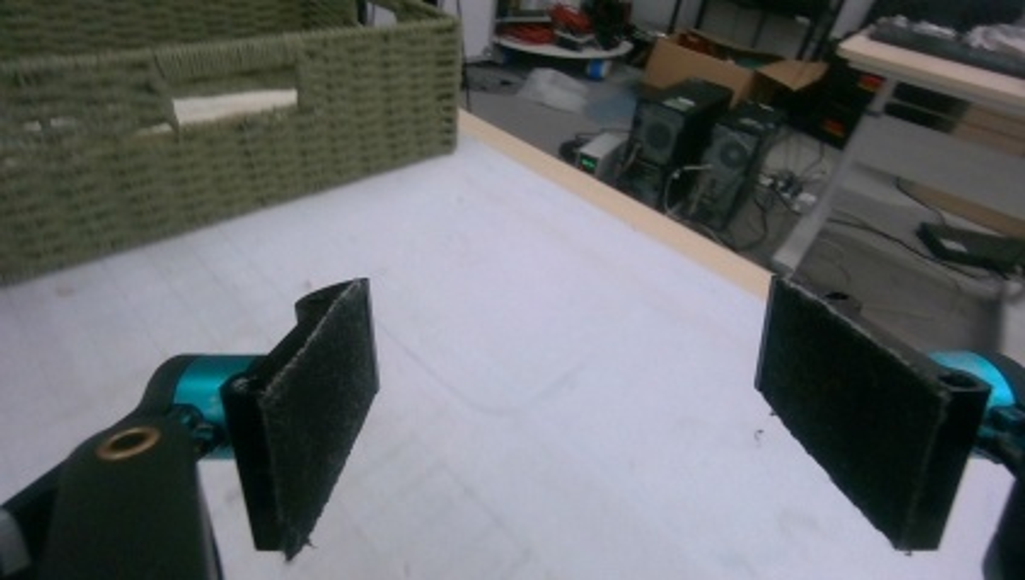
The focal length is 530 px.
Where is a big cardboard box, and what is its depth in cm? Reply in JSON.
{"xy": [762, 76], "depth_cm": 231.2}
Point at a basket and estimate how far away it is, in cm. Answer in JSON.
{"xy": [122, 175], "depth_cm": 32.2}
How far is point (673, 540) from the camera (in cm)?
23.9
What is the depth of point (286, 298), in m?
0.329
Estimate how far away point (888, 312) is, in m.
1.521
